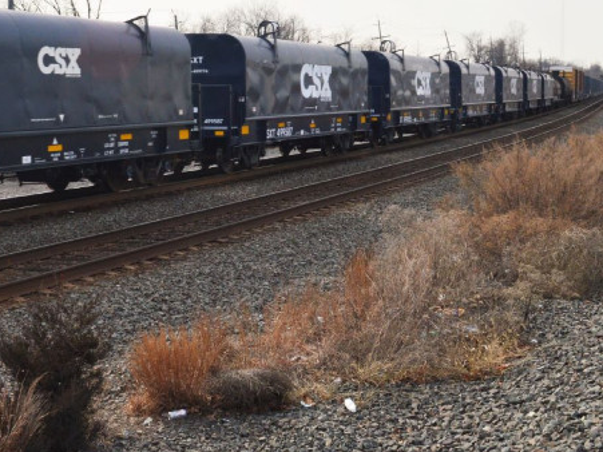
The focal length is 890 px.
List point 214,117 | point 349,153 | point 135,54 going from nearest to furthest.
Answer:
1. point 135,54
2. point 214,117
3. point 349,153

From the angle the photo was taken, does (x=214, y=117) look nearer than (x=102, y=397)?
No

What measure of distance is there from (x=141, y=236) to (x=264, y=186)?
22.6 ft

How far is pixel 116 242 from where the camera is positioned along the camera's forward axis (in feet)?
43.0

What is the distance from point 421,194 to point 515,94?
38.1 meters

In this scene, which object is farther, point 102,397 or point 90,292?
point 90,292

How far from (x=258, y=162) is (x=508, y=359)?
18.5 m

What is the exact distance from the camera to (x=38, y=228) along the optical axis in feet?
46.4

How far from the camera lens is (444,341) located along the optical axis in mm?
8212

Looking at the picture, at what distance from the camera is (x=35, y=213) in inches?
598

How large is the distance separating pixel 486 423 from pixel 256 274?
224 inches

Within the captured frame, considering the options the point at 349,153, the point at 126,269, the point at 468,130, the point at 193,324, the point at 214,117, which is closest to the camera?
the point at 193,324

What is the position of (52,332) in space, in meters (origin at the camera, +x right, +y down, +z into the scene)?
(-1.90, 0.81, 6.75)

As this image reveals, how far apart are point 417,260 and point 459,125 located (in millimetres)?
36254

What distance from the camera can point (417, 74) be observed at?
1373 inches

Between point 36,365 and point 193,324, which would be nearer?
point 36,365

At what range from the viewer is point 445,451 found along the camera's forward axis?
5.87m

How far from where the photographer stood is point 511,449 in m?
5.69

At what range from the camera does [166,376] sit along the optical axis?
6937mm

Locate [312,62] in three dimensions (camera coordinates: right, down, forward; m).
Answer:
(0.30, -4.73, 25.64)

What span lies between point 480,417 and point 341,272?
5.75 meters

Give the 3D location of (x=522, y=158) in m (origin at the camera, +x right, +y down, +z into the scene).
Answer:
(3.97, -1.25, 16.65)

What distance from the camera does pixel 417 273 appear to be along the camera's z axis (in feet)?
32.3
